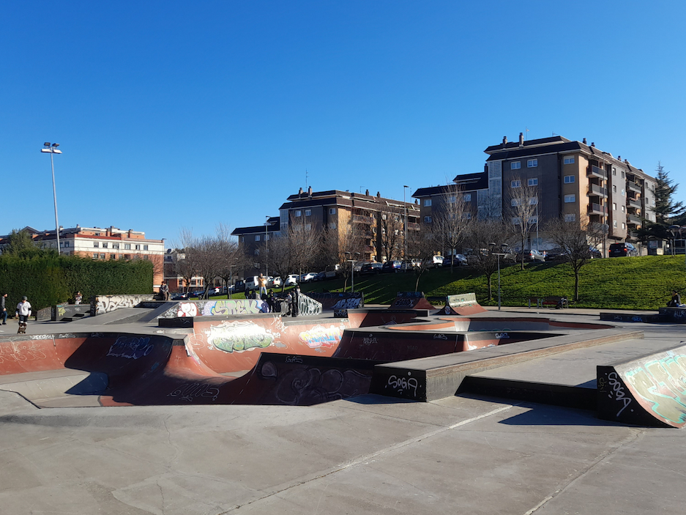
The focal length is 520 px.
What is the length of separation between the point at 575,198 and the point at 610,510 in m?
60.7

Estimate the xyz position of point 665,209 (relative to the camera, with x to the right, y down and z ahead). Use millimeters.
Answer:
(34893, -5228, 54401)

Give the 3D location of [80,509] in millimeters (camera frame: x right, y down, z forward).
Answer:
(-1704, 1644, 3504)

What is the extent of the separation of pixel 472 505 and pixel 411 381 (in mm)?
3183

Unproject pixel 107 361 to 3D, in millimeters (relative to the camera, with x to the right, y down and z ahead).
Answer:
(-6587, 2918, 15019)

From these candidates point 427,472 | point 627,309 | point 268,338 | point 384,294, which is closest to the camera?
point 427,472

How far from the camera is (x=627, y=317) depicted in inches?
829

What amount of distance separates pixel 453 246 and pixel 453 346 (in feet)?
129

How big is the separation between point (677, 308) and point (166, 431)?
21.4 metres

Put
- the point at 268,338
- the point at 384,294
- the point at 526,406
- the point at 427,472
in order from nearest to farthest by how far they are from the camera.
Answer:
the point at 427,472 → the point at 526,406 → the point at 268,338 → the point at 384,294

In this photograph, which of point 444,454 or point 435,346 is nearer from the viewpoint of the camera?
point 444,454

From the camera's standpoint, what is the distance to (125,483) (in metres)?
3.99

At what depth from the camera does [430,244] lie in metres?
48.6

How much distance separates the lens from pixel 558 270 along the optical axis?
4077cm

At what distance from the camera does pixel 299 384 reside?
30.9 ft

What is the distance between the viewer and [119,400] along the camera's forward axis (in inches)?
465

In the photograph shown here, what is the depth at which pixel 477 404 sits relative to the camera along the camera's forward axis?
6.33 m

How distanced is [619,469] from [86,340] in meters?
15.6

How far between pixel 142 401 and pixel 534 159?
5828 centimetres

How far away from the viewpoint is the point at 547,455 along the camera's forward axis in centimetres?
439

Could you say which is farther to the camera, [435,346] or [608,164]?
[608,164]

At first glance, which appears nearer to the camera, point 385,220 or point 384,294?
point 384,294

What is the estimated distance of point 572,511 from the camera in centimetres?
321
